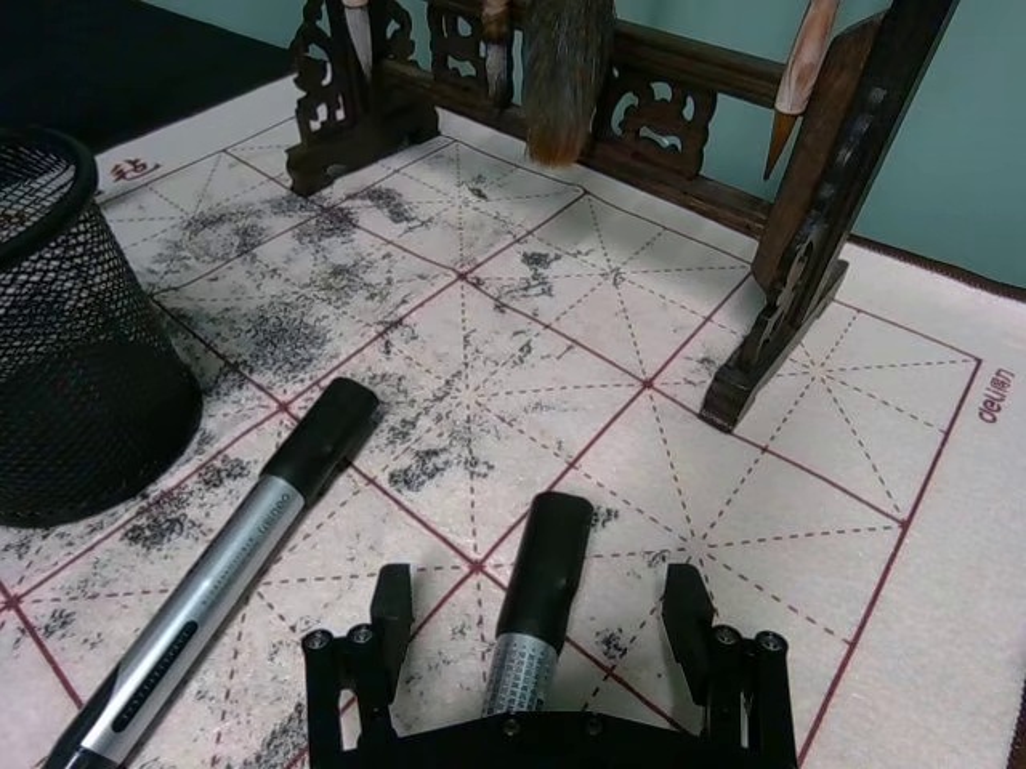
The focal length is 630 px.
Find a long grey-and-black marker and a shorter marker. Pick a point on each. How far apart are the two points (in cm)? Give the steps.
Long grey-and-black marker: pixel (226, 567), depth ≈ 18.1 cm
Shorter marker: pixel (537, 601), depth ≈ 17.1 cm
Gap in the image plane ≈ 9.0 cm
Depth gap = 18.1 - 17.1 = 1.0 cm
Distance = √(gap in the image plane² + depth gap²) = √(9.0² + 1.0²) = 9.1 cm
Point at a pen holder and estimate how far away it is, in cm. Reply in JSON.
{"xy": [64, 337], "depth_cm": 17.3}
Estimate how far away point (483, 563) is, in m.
0.197
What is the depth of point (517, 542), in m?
0.202
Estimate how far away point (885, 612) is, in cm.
18.5
